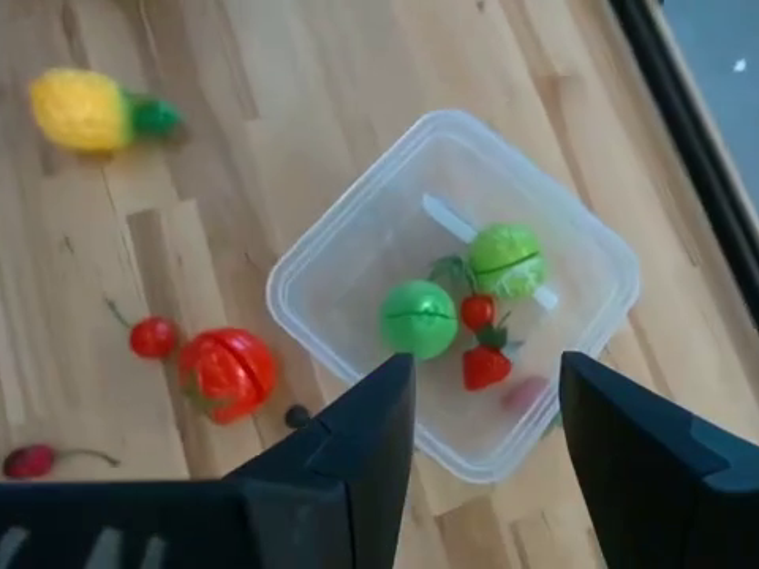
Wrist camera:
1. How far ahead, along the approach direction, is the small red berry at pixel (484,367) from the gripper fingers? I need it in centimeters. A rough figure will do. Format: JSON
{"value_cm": 20}
